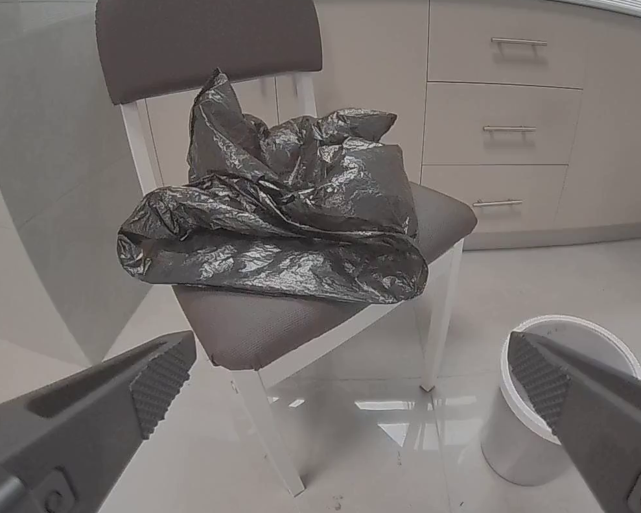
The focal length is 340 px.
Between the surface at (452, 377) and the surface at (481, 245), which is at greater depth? I think the surface at (481, 245).
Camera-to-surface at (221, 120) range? Its depth is about 41.9 cm.
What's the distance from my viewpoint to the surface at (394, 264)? Somewhere near 32.2 cm.
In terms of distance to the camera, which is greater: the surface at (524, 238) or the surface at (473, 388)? The surface at (524, 238), by depth.
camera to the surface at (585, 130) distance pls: The surface at (585, 130) sits about 72.7 cm away.
